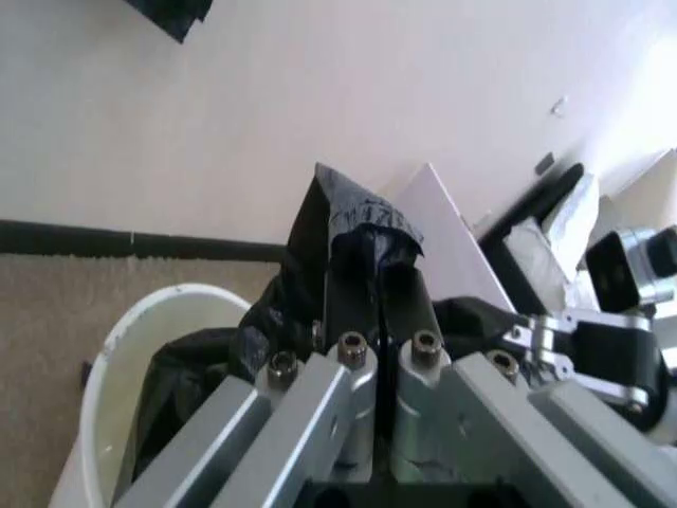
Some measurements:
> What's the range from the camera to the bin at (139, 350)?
Around 38.5 cm.
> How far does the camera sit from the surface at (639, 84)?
Close to 151.2 cm.
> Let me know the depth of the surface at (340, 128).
75.8 cm or so.
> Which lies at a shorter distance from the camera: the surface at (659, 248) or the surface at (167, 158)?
The closer one is the surface at (659, 248).
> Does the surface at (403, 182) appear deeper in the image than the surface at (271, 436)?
Yes
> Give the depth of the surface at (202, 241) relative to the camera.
Depth: 77.6 cm.
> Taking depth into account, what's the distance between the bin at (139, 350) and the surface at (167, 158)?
I'd say 29.2 cm.
